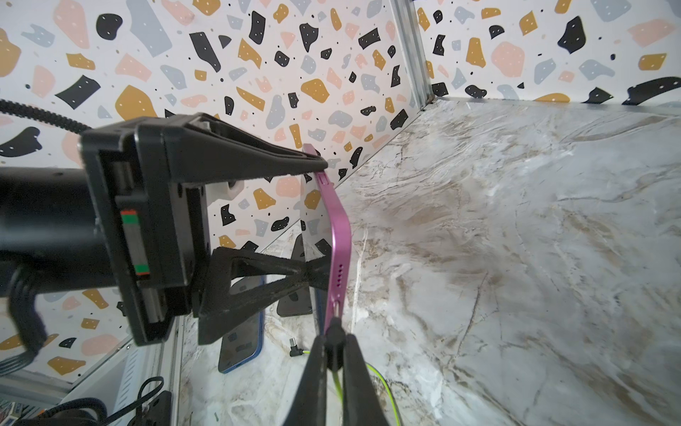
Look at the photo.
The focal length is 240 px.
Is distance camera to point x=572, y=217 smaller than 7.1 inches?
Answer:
No
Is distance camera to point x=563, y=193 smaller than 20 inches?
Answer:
Yes
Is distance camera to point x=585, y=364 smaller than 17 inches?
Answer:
Yes
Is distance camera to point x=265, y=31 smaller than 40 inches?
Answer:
Yes
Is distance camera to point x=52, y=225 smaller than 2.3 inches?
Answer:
No
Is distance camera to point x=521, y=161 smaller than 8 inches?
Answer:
No
